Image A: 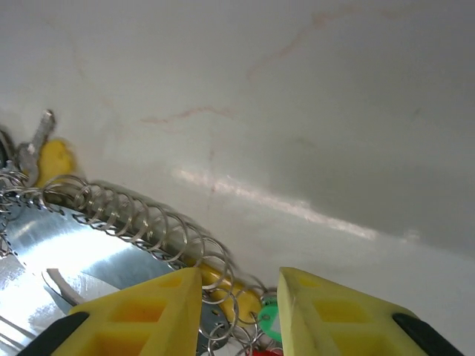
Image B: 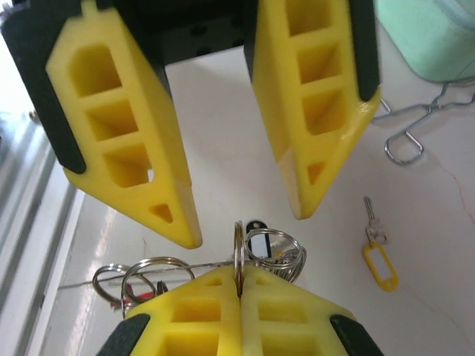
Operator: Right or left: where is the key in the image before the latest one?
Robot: left
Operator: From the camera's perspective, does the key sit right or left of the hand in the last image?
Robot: right
